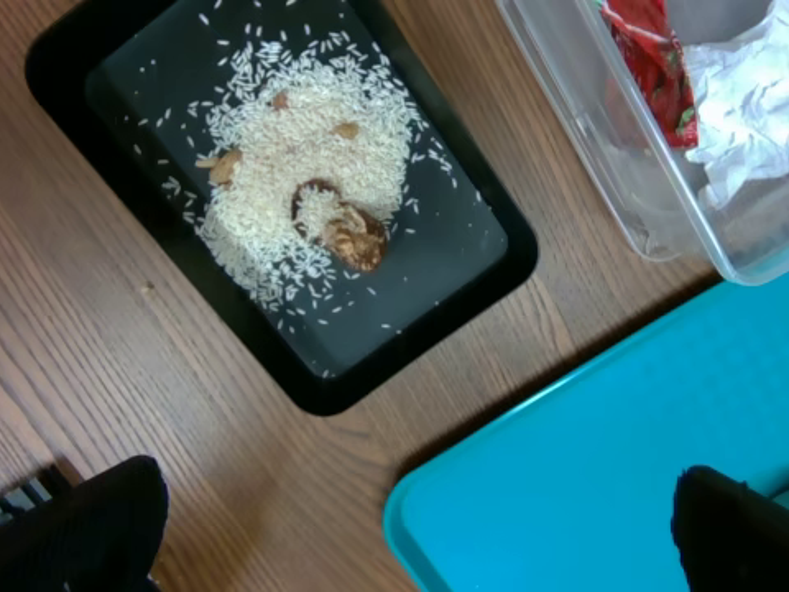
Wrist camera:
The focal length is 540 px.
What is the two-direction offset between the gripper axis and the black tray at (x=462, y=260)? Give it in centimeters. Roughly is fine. Right 3 centimeters / down 7 centimeters
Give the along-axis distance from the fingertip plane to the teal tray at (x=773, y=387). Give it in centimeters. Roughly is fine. 26 centimeters
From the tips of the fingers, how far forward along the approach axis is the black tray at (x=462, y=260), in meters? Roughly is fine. 0.27 meters
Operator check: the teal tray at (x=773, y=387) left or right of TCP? Right
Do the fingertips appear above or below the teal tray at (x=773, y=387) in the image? Below
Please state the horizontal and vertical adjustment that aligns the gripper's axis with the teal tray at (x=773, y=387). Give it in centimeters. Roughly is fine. Right 27 centimeters / down 17 centimeters
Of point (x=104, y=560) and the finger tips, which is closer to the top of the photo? The finger tips
